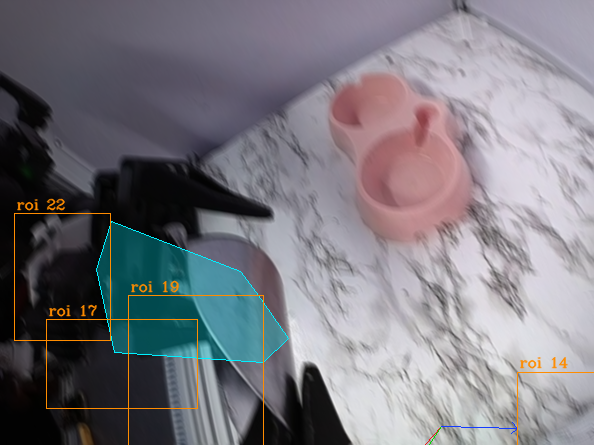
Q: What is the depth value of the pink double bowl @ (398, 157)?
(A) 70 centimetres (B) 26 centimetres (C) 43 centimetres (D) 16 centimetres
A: (C)
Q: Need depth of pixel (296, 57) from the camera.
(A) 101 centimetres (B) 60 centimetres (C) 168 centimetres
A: (B)
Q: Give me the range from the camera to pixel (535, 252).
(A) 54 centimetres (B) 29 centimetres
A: (B)
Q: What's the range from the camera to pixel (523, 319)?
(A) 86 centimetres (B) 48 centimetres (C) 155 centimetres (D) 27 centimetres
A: (D)
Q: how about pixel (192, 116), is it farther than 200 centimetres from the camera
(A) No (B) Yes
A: (A)
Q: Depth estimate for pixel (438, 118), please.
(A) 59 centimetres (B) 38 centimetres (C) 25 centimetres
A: (B)
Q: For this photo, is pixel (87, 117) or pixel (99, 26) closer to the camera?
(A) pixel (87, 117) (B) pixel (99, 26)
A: (B)
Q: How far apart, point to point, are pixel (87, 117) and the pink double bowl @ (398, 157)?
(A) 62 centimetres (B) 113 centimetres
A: (A)
